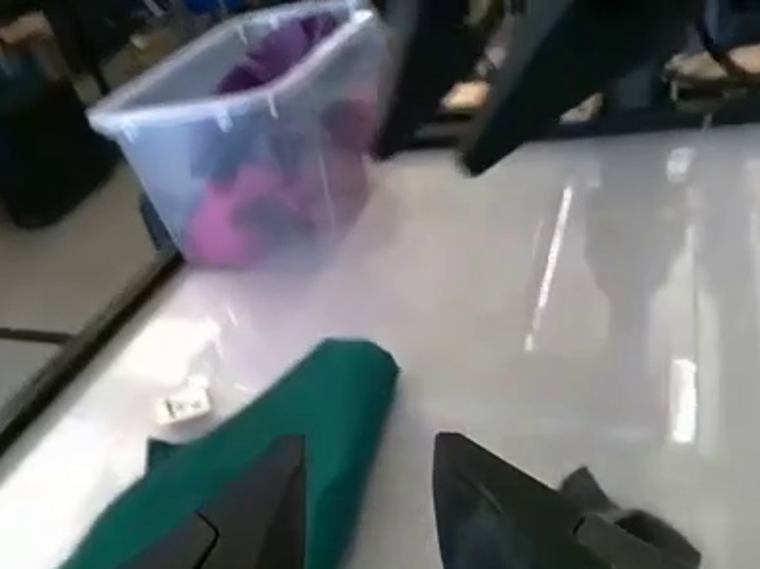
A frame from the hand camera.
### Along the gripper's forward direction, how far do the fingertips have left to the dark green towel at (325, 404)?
Approx. 23.2 centimetres.

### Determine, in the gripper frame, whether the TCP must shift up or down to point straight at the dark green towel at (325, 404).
Down.

